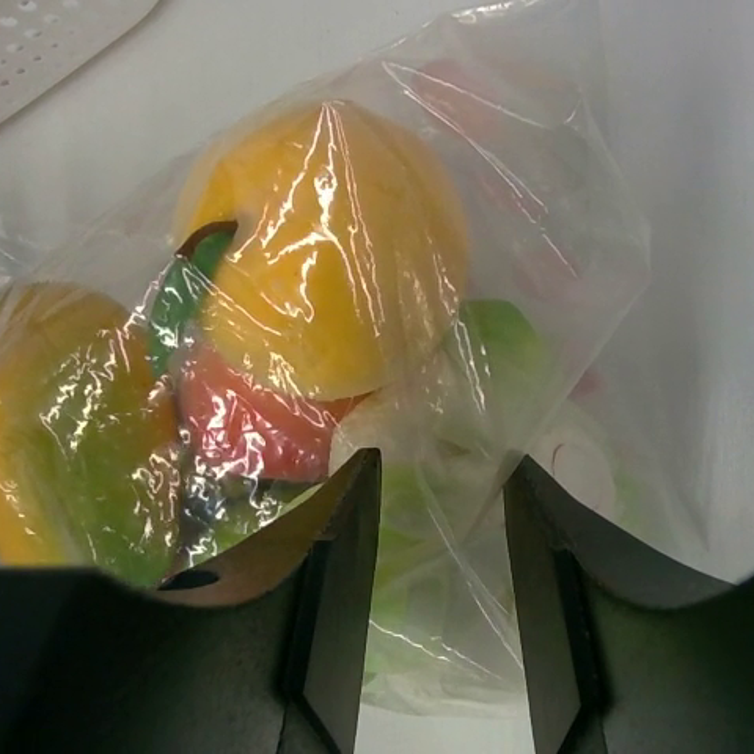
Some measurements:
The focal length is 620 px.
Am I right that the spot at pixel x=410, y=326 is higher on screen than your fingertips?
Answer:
yes
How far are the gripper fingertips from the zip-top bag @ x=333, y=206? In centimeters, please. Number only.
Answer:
6.8
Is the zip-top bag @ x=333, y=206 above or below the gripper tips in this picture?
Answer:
above
